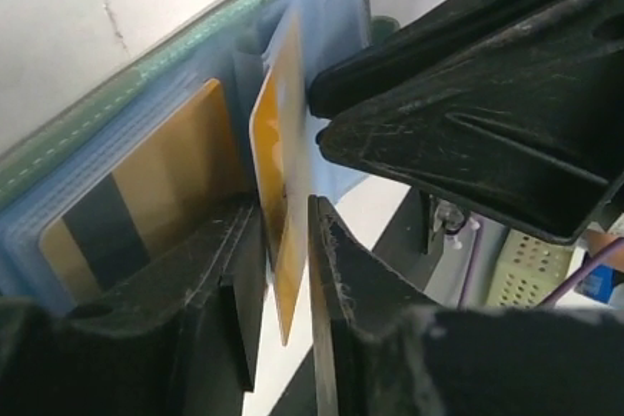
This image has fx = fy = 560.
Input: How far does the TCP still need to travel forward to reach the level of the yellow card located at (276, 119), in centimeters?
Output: 0.9 centimeters from the fingertips.
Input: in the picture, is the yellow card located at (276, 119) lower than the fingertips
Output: No.
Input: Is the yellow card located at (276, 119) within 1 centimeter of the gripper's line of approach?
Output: no
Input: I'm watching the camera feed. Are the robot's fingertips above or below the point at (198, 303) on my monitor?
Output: The robot's fingertips appear above the point at (198, 303) in the picture.
